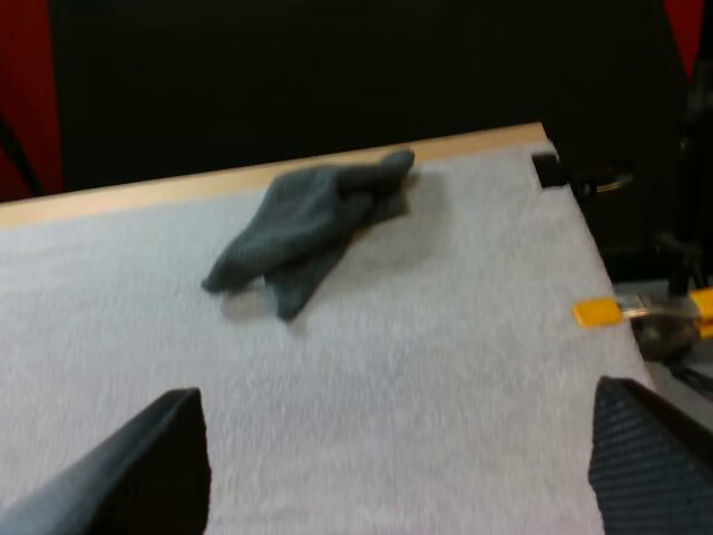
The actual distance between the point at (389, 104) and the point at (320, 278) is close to 0.74 metres.
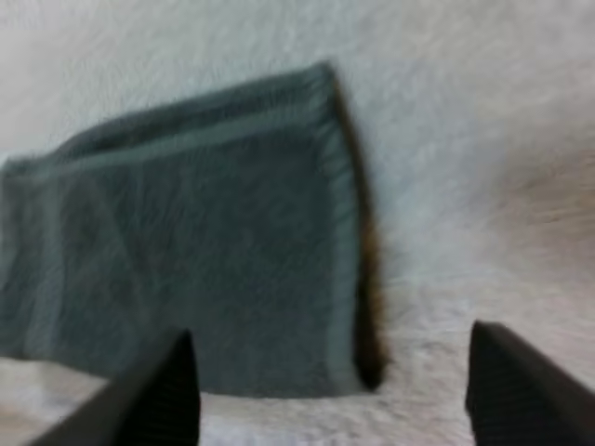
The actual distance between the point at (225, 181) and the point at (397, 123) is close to 0.10 metres.
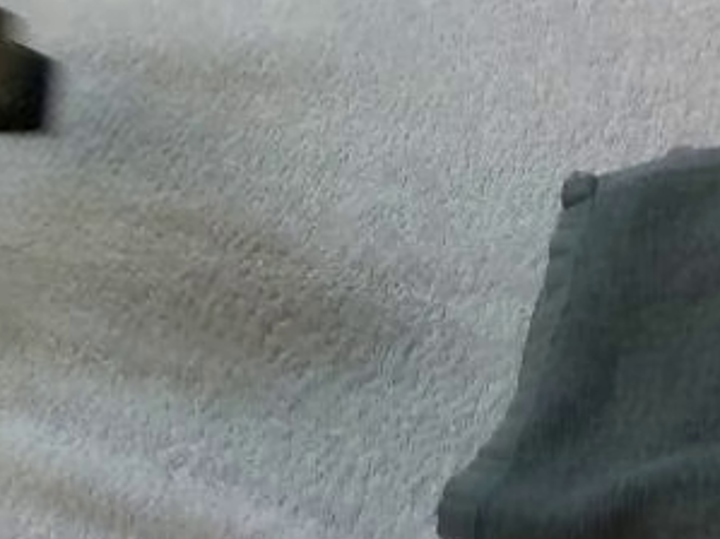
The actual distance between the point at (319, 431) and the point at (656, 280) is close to 0.13 metres.
